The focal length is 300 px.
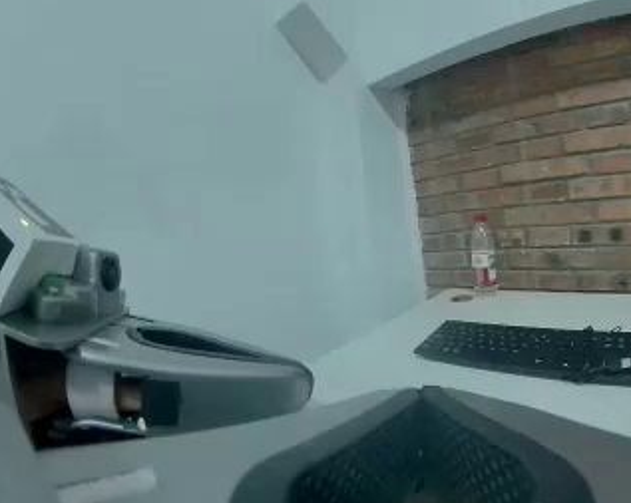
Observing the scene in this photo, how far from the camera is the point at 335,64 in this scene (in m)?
0.854

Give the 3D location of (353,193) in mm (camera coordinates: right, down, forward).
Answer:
(106, -170, 887)

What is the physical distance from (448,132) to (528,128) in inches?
9.59

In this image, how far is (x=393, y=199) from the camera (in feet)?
2.913

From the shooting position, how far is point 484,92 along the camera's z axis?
68.3cm

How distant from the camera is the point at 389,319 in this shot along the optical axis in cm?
87.2

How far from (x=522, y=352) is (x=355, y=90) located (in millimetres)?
803

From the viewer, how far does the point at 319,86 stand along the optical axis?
34.93 inches

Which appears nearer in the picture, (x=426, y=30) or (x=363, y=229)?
(x=426, y=30)

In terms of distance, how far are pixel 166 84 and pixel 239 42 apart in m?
0.237

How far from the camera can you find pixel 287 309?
0.828 m

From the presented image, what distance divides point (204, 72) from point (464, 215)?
31.63 inches

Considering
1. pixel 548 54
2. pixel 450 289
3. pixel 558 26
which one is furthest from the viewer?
pixel 450 289

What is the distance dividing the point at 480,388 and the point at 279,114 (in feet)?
2.672

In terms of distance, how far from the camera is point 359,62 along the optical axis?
82.0 centimetres

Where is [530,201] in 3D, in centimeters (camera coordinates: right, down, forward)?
(53.4, -13.0, 62.7)

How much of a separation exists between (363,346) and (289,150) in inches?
21.98

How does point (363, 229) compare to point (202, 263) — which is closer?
point (202, 263)

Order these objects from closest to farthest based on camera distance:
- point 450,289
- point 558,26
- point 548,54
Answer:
point 558,26
point 548,54
point 450,289

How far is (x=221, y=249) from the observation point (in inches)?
29.83

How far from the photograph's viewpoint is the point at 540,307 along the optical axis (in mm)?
540

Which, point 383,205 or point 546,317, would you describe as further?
point 383,205

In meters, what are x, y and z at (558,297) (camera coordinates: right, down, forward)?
(0.570, 0.119, 0.563)
